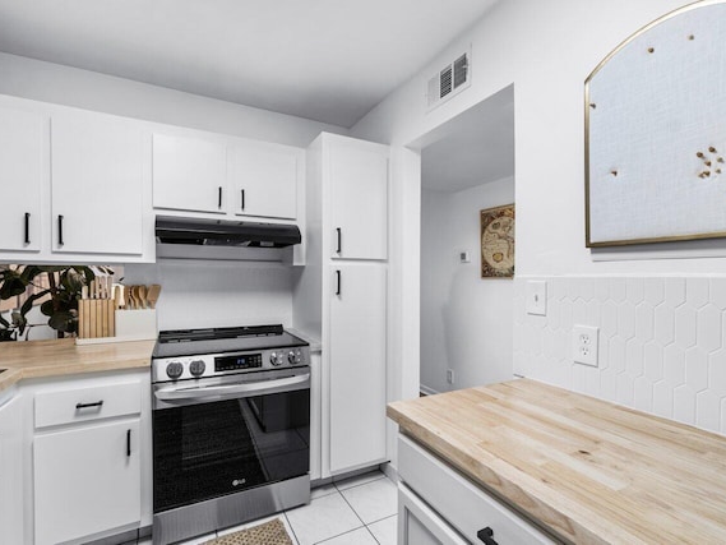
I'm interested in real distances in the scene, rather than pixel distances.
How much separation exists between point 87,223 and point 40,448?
106cm

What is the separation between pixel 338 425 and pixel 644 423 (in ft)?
5.34

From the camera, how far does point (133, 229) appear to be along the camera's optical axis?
6.80 ft

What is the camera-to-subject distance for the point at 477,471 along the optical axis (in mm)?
789

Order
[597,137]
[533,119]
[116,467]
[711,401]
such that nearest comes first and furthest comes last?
1. [711,401]
2. [597,137]
3. [533,119]
4. [116,467]

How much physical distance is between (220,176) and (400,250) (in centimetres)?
116

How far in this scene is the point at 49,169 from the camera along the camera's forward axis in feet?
6.26

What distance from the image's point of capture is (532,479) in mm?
714

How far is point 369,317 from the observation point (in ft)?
7.70

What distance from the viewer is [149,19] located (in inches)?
70.8

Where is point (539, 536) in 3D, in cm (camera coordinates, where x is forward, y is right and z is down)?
(68, 32, 48)

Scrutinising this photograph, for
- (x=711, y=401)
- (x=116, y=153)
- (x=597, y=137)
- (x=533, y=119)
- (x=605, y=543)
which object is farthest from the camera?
(x=116, y=153)

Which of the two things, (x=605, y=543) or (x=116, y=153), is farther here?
(x=116, y=153)

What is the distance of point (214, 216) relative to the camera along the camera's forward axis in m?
2.26

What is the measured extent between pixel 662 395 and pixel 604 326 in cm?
24

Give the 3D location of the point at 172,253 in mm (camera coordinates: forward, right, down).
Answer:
(2442, -1213, -123)

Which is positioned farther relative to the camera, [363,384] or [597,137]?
[363,384]

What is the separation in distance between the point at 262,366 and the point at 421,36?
6.16 feet

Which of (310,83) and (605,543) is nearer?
(605,543)

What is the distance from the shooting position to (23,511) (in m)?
1.52

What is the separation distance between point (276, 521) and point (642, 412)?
179 cm

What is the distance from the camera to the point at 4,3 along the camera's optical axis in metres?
1.70

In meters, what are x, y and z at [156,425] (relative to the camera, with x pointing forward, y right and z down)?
(1.76, -0.95, 0.70)
